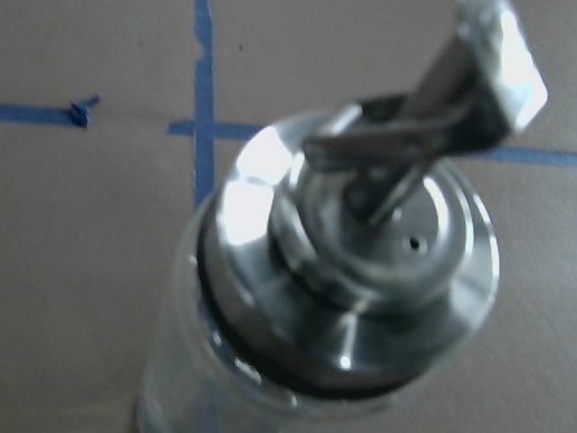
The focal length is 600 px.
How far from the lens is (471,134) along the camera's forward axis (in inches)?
3.15

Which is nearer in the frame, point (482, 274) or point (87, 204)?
point (482, 274)

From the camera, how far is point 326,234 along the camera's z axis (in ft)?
0.34

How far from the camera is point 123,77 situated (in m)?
0.30

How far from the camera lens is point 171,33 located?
325 mm

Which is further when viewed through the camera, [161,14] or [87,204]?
[161,14]

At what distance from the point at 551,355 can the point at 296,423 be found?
217mm

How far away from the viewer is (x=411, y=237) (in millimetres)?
107

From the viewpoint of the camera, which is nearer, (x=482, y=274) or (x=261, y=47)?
(x=482, y=274)

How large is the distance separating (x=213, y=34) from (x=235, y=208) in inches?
9.74

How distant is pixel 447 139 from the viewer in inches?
3.25

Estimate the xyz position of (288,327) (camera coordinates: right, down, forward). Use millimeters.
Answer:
(0, 19, 104)

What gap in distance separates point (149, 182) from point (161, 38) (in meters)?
0.09

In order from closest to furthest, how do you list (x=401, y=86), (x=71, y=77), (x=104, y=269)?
1. (x=104, y=269)
2. (x=71, y=77)
3. (x=401, y=86)

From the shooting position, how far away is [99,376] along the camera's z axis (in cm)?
23.7

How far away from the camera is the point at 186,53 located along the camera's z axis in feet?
1.05

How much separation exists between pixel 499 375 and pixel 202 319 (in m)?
0.21

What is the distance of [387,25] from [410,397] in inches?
8.78

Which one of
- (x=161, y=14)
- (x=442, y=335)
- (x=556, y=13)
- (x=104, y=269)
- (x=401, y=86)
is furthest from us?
(x=556, y=13)

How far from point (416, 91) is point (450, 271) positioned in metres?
0.04

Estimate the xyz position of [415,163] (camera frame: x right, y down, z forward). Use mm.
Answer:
(19, -8, 90)

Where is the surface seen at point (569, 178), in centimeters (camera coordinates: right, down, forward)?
(16.2, -2.2, 35.7)

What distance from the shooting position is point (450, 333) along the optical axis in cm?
10.8
